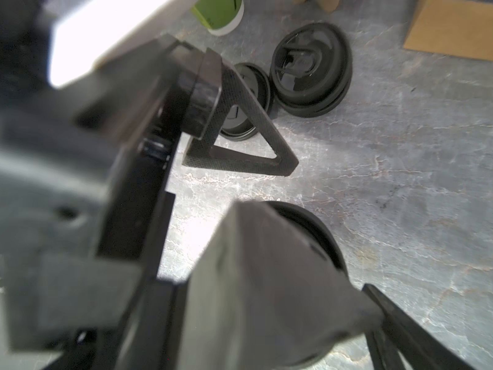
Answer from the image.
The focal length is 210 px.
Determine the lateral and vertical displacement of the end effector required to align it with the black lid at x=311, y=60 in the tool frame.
right: 5.7 cm and up: 9.2 cm
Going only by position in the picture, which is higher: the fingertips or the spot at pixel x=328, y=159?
the spot at pixel x=328, y=159
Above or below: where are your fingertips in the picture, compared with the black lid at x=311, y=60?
below
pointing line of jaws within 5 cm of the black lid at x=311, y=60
no
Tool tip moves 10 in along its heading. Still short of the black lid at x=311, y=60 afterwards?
no
